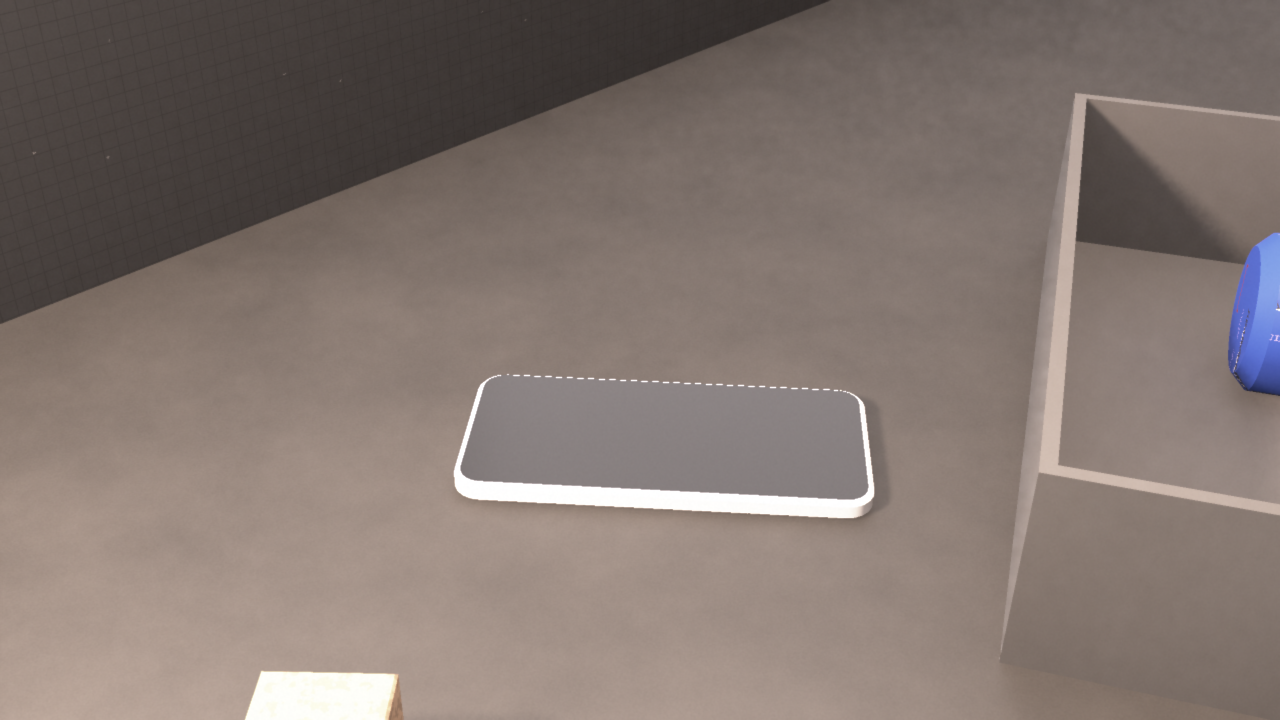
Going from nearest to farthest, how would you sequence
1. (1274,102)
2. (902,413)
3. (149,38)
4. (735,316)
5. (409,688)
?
(409,688) < (902,413) < (735,316) < (149,38) < (1274,102)

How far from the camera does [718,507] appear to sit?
0.49 m

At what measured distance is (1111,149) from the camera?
0.64m

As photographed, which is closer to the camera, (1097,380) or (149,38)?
(1097,380)

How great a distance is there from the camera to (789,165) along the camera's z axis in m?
0.75

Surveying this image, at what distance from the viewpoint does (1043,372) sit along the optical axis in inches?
18.67

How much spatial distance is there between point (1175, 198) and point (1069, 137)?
0.07m

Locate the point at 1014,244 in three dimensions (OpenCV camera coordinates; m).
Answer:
(0.181, -0.056, 0.673)

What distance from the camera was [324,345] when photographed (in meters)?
0.59

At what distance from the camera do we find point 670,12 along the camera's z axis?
1039 millimetres

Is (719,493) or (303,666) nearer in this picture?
(303,666)

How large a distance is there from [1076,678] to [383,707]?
214mm

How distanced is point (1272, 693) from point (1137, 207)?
0.30 m

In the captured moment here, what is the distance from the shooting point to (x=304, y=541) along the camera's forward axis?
0.48 meters

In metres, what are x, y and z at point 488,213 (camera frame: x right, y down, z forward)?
(-0.076, -0.073, 0.695)

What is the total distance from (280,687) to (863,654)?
0.18 meters

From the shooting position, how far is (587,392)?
21.54 inches
